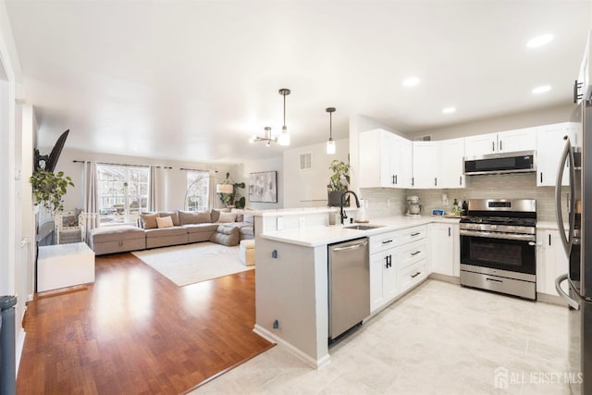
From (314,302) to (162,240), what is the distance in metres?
5.48

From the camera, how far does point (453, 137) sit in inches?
172

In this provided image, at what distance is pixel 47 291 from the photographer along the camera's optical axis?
11.6 feet

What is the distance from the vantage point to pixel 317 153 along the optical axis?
5.91 m

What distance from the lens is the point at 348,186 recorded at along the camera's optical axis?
4.27 m

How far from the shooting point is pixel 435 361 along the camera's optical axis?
2.03 m

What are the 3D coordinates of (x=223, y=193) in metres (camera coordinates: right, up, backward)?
(-2.58, 0.13, -9.37)

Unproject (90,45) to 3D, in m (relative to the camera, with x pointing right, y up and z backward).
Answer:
(-1.63, 1.20, -2.10)

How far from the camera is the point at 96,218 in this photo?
270 inches

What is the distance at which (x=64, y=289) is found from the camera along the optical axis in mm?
3648

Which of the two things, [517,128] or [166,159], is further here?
[166,159]

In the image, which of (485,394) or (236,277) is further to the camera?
(236,277)

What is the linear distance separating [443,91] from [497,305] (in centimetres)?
252

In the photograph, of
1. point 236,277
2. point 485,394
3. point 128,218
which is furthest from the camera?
point 128,218

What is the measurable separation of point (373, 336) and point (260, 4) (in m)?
2.73

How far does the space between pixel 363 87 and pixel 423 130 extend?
233cm

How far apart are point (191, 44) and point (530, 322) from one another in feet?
13.2

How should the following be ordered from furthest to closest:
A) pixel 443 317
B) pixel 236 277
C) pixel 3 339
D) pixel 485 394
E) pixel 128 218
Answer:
pixel 128 218
pixel 236 277
pixel 443 317
pixel 485 394
pixel 3 339

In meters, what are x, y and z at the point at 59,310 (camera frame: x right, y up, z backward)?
(-2.69, -1.28, -3.00)

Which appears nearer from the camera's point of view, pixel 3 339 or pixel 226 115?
pixel 3 339

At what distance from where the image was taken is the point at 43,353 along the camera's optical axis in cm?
217

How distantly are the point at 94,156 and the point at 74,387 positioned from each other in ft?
22.8

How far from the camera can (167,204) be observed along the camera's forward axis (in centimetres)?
829
